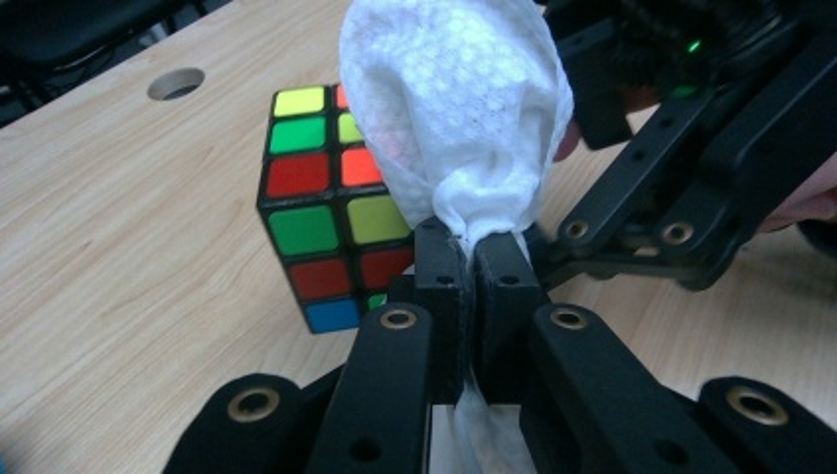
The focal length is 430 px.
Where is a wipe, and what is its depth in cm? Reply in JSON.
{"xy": [455, 79], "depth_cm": 9.1}
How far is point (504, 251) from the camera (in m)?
0.088
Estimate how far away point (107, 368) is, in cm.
21.0
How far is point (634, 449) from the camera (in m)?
0.046
